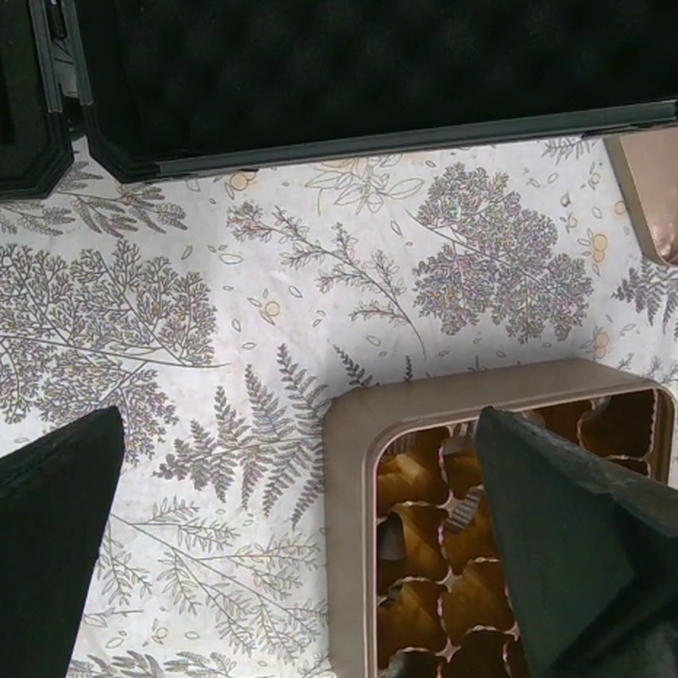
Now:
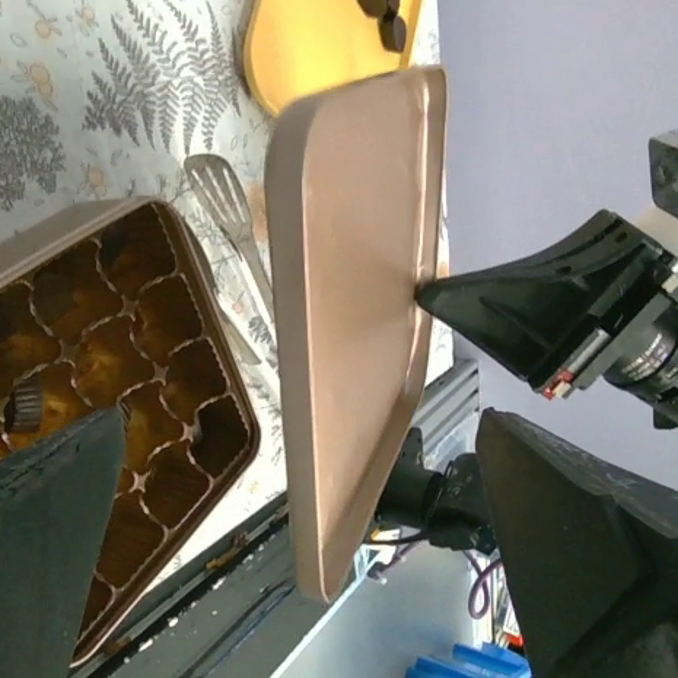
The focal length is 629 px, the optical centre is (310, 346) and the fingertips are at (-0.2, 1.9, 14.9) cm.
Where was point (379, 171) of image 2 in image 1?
out of view
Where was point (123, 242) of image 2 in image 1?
[606, 409]
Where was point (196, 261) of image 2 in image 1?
[666, 455]
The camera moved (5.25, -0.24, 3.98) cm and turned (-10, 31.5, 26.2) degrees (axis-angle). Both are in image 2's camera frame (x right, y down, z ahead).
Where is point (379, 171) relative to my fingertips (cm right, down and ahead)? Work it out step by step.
In image 1: out of view, so can't triangulate
Depth ≈ 24.8 cm
Right of the camera = (x - centre x) · depth / focal length = (379 - 310) · 24.8 / 629 = 2.7 cm
Down from the camera = (y - centre y) · depth / focal length = (171 - 346) · 24.8 / 629 = -6.9 cm
From the fingertips = (right, down, depth) - fingertips = (2.7, -6.9, 24.8) - (-0.2, 1.9, 14.9) = (2.9, -8.8, 9.9) cm
Between the fingers? no
